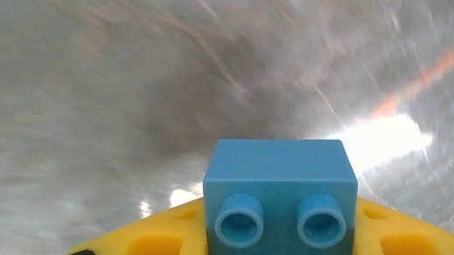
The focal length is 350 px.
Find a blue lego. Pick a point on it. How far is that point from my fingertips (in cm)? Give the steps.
Where the fingertips would meet: at (279, 215), depth ≈ 9.4 cm
Blue lego: at (280, 196), depth ≈ 6.6 cm
Forward = object depth - fingertip depth = 6.6 - 9.4 = -2.8 cm
Right of the fingertips ≈ 0.0 cm
Down from the fingertips ≈ -1.4 cm
Total distance = √(forward² + right² + down²) = √((-2.8)² + 0.0² + (-1.4)²) = 3.1 cm
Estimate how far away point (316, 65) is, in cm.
12.7
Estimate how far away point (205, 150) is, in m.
0.127
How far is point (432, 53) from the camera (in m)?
0.134
